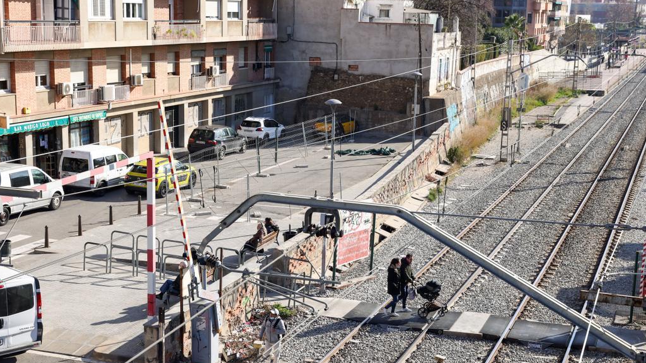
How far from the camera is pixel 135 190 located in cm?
2849

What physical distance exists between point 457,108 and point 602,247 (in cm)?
2106

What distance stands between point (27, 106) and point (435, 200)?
14947 mm

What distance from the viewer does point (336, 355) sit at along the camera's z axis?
623 inches

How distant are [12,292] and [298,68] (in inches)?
1289

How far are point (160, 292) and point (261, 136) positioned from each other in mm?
22414

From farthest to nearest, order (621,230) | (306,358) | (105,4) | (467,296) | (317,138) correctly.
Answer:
(317,138) → (105,4) → (621,230) → (467,296) → (306,358)

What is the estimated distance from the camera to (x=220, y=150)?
36.0m

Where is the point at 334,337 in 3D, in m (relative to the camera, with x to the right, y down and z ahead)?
(0.23, 3.04, 16.60)

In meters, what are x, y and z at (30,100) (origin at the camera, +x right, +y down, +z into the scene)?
(-10.38, -2.87, 30.34)

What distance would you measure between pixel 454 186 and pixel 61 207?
14.8 m

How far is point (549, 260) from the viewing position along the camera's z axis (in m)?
22.5

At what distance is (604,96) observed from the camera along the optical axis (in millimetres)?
68426

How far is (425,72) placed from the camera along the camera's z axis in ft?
139

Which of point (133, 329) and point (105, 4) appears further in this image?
point (105, 4)

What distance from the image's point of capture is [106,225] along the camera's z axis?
24873mm

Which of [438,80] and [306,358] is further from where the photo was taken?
[438,80]

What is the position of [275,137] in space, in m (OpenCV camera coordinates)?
(-2.28, -2.08, 40.60)

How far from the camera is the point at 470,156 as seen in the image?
3953 cm

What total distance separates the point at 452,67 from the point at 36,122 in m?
24.0

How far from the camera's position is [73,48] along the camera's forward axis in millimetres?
31245

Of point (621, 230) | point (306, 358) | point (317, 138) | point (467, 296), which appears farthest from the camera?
point (317, 138)
